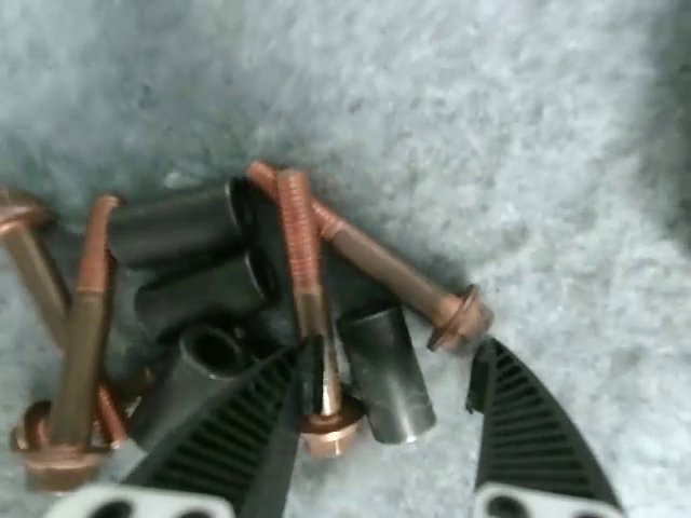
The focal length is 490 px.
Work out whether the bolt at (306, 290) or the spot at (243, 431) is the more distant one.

the bolt at (306, 290)

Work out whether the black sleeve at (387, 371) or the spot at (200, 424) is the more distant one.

the black sleeve at (387, 371)

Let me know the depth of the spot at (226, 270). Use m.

approximately 0.123 meters

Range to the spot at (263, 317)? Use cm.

approximately 13.8 centimeters

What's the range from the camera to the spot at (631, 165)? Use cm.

approximately 12.3 centimeters

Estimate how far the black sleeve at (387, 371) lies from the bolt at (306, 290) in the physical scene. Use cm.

approximately 2.9 centimeters

